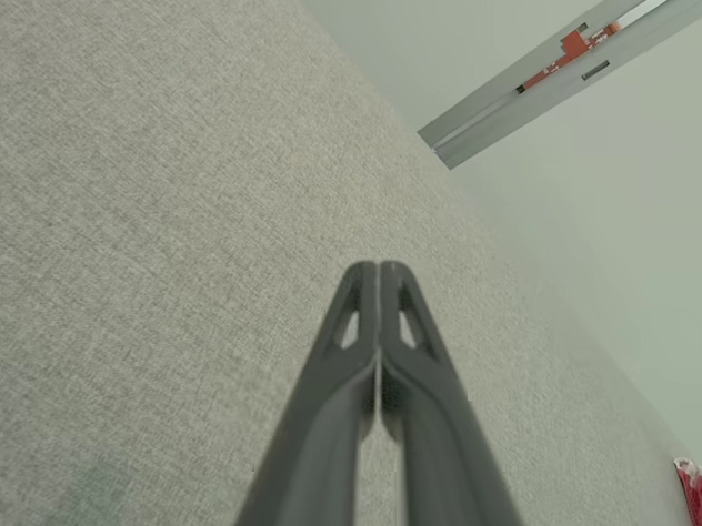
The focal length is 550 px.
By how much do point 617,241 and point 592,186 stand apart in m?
0.11

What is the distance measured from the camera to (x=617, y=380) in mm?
542

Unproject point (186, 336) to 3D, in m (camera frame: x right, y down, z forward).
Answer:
(-0.057, 0.026, 0.190)

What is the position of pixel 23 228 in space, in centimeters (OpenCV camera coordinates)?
(-10.0, -1.1, 16.5)

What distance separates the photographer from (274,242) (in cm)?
24.1

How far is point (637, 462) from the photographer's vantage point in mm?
461

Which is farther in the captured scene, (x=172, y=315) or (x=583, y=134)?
(x=583, y=134)

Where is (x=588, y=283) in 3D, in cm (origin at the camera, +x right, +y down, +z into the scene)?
(38.5, 3.3, 87.1)

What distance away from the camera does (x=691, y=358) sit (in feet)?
3.05

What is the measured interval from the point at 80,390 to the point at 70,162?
7.8 cm

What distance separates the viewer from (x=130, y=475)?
160 mm

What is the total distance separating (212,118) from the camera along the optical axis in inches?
9.73

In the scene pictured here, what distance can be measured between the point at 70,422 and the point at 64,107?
0.364 ft

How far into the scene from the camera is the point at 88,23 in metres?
0.22

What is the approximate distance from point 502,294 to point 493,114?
15.90 inches

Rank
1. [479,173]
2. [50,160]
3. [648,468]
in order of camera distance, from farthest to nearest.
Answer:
[479,173] > [648,468] > [50,160]

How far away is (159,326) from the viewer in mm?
184

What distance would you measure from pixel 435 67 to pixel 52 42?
0.58 meters

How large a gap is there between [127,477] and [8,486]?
3.1 cm

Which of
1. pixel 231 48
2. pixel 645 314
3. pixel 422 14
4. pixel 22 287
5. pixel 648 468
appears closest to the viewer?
pixel 22 287

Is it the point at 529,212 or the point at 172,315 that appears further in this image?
the point at 529,212

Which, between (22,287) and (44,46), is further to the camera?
(44,46)

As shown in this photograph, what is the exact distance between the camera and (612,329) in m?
0.92
